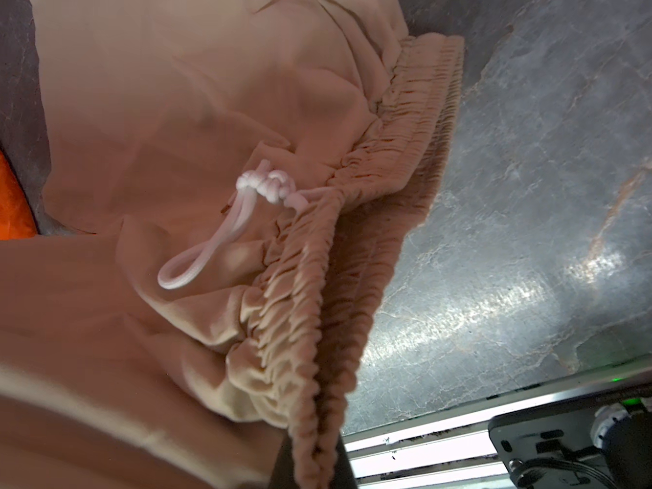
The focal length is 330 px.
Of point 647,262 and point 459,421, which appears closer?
point 647,262

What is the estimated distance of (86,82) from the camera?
35.7 centimetres

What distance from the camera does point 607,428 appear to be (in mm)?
224

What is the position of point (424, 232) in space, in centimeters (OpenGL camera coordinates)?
(8.0, 0.9, -27.6)

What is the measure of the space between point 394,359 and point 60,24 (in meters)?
0.496

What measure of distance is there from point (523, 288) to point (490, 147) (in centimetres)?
10.3

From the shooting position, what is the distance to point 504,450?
293mm

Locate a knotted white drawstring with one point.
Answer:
[208,252]

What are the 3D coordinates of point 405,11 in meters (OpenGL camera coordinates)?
(0.057, 0.158, -0.247)

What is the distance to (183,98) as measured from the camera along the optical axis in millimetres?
304

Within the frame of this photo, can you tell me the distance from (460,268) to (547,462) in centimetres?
15.3

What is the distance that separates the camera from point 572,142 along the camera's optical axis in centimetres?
23.0

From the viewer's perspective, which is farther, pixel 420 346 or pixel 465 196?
pixel 420 346

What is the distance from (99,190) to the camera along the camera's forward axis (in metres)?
0.365

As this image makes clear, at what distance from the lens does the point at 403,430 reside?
12.77 inches

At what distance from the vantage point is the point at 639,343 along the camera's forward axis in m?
0.241

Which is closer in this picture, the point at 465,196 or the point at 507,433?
the point at 465,196

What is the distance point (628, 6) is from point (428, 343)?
0.805 feet
